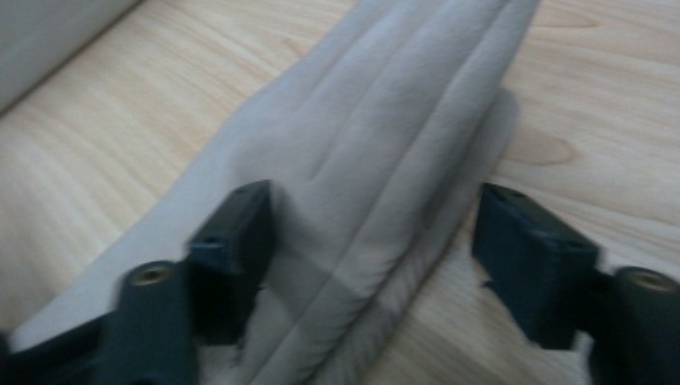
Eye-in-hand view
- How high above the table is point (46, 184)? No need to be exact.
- approx. 0cm
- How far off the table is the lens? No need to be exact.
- approx. 11cm
